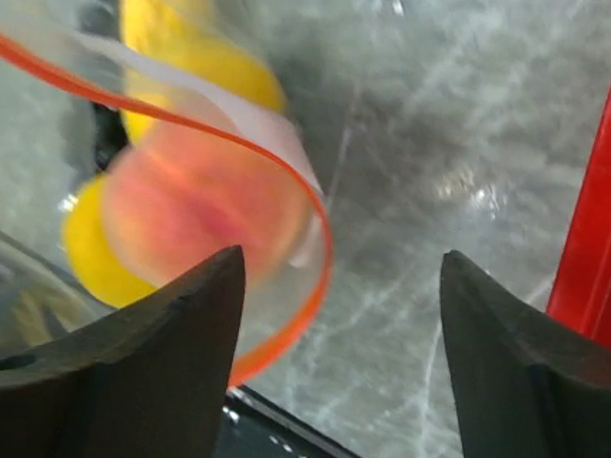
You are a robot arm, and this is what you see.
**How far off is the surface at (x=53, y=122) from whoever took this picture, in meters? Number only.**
0.414

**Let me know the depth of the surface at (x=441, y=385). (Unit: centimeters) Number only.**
30.4

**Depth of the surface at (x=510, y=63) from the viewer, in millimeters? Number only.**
240

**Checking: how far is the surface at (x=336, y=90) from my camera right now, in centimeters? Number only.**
29.0

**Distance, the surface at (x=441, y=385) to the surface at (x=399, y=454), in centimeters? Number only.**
5.7

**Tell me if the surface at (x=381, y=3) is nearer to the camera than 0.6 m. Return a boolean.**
true

